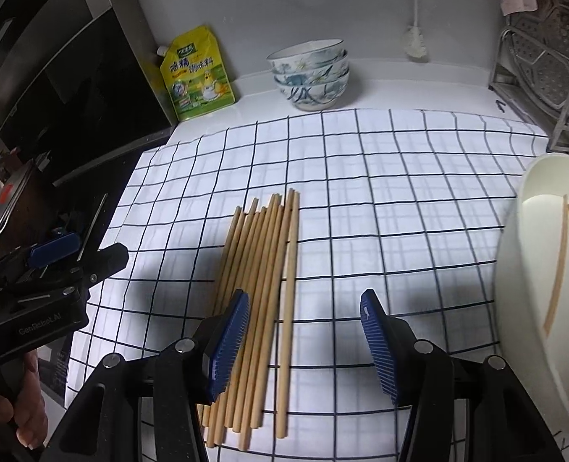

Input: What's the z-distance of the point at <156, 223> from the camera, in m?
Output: 0.308
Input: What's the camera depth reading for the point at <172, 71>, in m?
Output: 0.394
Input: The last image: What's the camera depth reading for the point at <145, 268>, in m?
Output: 0.271
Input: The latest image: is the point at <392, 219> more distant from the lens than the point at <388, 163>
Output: no
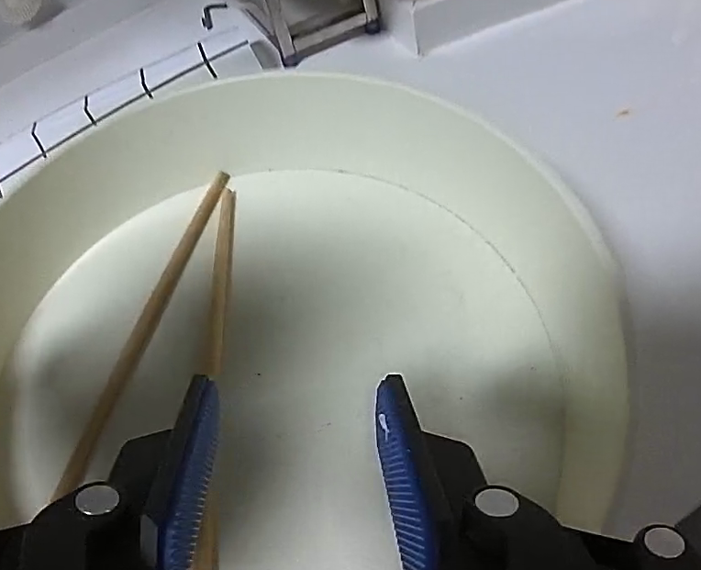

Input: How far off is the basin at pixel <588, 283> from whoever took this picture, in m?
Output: 0.179
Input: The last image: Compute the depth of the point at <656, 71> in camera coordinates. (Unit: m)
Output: 0.328
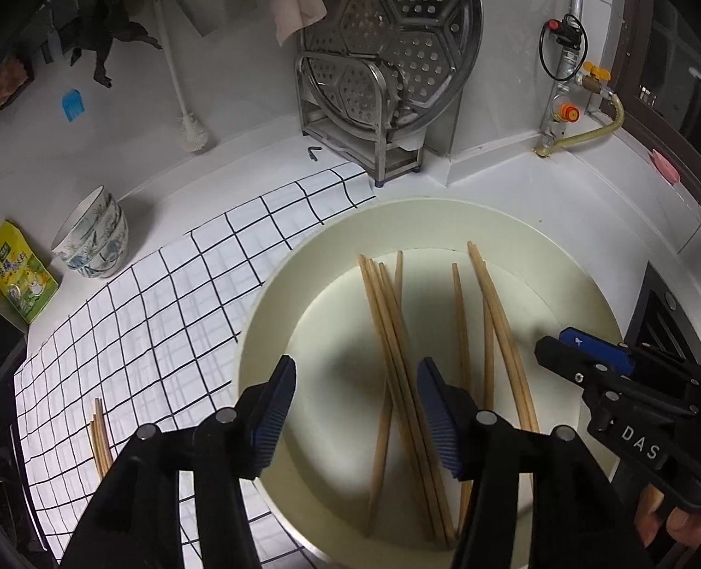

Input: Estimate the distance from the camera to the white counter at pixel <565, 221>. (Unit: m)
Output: 0.327
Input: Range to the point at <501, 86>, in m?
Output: 0.282
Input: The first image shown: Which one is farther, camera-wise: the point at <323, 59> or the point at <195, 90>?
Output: point at <195, 90>
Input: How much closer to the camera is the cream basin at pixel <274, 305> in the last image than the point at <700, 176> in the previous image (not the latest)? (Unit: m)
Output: 0.084
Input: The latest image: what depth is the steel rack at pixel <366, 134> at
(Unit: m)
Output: 0.321
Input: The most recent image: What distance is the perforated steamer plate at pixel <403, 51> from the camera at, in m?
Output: 0.217
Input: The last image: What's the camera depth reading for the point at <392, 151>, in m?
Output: 0.337
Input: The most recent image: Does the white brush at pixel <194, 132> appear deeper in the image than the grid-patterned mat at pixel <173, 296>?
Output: yes
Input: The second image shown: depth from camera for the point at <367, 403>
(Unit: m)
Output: 0.215
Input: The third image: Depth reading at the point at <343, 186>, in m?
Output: 0.327
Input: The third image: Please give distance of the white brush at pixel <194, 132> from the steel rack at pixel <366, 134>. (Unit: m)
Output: 0.263
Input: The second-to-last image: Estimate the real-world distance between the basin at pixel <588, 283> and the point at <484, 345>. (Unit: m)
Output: 0.054
